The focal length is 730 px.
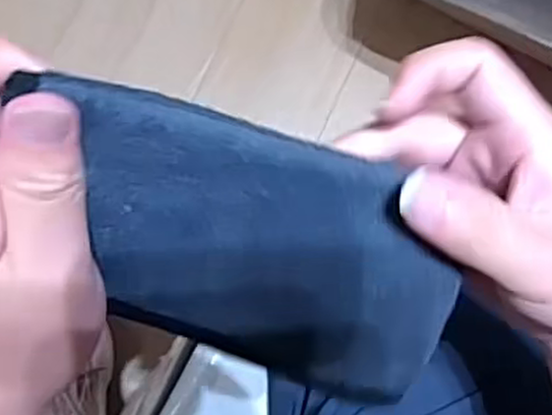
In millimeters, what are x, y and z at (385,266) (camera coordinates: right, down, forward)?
(37, 20, 246)

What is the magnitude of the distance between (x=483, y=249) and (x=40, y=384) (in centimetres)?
14.5

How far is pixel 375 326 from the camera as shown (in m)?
0.252

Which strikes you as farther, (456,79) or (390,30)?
(390,30)

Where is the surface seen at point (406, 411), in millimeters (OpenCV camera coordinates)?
(77, 121, 423)

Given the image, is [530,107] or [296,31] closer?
[530,107]

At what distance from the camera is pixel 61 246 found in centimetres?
21.4

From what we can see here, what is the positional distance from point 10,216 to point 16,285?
0.77 inches

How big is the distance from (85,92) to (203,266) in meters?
0.070

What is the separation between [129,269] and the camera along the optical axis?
9.98 inches

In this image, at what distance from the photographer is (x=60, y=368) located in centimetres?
22.7

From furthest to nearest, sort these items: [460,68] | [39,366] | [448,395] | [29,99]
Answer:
[448,395] → [460,68] → [39,366] → [29,99]

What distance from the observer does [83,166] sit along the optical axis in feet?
0.719

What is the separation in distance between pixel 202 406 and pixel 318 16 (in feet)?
2.298

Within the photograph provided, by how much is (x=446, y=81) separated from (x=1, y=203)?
0.146 meters

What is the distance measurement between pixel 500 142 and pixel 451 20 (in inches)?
33.63

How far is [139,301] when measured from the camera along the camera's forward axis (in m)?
0.262

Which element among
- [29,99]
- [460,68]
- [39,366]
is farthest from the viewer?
[460,68]

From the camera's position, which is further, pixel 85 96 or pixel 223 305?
pixel 223 305

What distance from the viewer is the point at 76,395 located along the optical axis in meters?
0.813

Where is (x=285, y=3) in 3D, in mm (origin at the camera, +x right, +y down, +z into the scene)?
(15, -293, 1071)

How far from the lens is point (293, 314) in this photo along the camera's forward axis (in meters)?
0.254

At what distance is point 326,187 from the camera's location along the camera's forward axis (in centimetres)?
23.3
